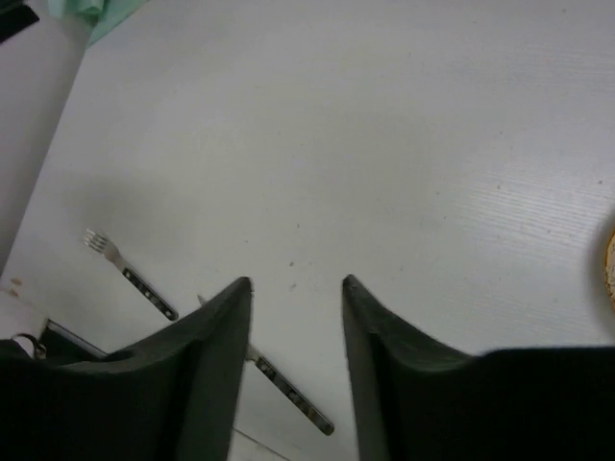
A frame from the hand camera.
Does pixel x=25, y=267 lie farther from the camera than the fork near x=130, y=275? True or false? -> True
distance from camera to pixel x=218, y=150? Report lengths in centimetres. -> 53.0 centimetres
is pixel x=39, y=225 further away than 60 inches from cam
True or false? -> False
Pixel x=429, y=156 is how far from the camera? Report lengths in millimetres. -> 417 millimetres
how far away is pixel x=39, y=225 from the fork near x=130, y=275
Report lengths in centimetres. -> 24.5 centimetres
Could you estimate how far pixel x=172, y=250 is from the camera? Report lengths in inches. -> 20.8 inches
